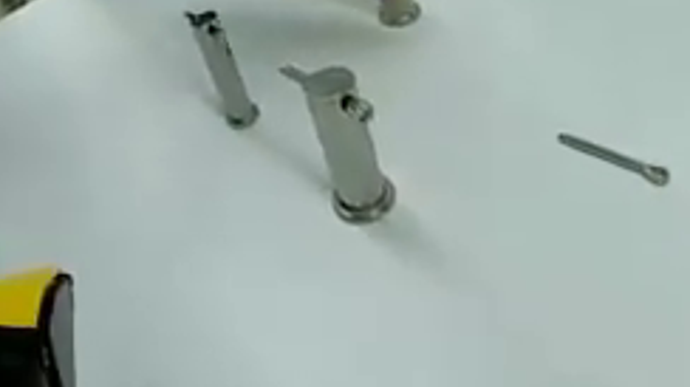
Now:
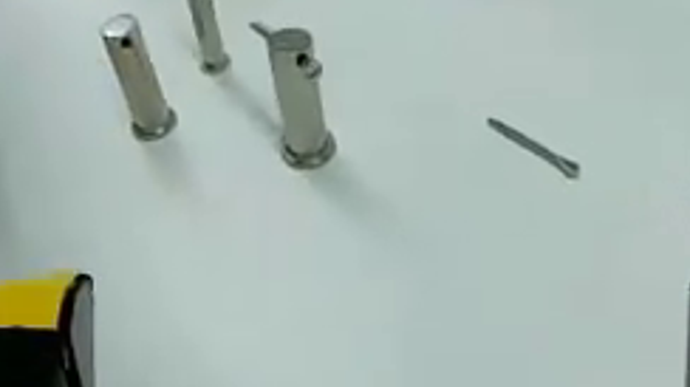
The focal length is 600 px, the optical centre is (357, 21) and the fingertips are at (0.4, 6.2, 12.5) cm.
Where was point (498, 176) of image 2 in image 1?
[580, 195]
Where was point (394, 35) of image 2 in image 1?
[435, 58]
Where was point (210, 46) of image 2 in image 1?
[234, 98]
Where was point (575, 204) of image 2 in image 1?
[668, 213]
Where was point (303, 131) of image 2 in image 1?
[357, 181]
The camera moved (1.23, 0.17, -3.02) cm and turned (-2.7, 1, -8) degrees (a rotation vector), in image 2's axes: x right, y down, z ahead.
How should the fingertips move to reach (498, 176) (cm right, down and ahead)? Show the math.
Match in image 1: (580, 195)
Lens distortion: too large to triangulate
Estimated depth: about 25.8 cm
Right of the camera: about 6.4 cm
Down from the camera: about 7.0 cm
Offset = (right, down, depth) - fingertips = (6.4, 7.0, 25.8) - (0.4, 6.2, 12.5) = (6.0, 0.8, 13.3) cm
If I closed now, would that point be between the fingertips? no
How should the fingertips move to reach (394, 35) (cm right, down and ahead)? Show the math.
Match in image 1: (435, 58)
Lens distortion: small
With the camera's turn undone = (435, 58) rotated by (2.7, -1, 8) degrees = (420, 39)
Parallax in x = 420 - 394 = 26 px
Pixels from centre = 420 - 357 = 63 px
Depth = (focal length * move right - pixels from centre * move ahead) / parallax = (600 * 1.23 - 63 * (-3.02)) / 26 = (738 - (-190.26)) / 26 = 928.26 / 26 = 35.7 cm
Right of the camera = (x - centre x) * depth / focal length = (394 - 357) * 35.7 / 600 = 2.2 cm
Down from the camera = (y - centre y) * depth / focal length = (35 - 21) * 35.7 / 600 = 0.8 cm
Offset = (right, down, depth) - fingertips = (2.2, 0.8, 35.7) - (0.4, 6.2, 12.5) = (1.8, -5.4, 23.2) cm
If I closed now, would that point be between the fingertips? no
